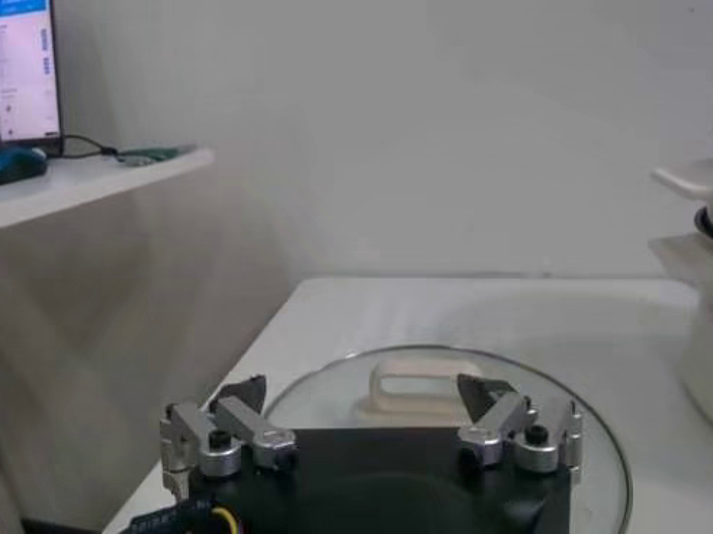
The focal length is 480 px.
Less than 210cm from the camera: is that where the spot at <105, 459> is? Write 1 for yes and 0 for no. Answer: 1
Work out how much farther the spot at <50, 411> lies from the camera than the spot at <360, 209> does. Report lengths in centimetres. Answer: about 28.8cm
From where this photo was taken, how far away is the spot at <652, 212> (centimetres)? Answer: about 63.4cm
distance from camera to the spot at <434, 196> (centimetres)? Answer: about 68.6cm
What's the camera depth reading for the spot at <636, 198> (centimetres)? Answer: about 63.2cm
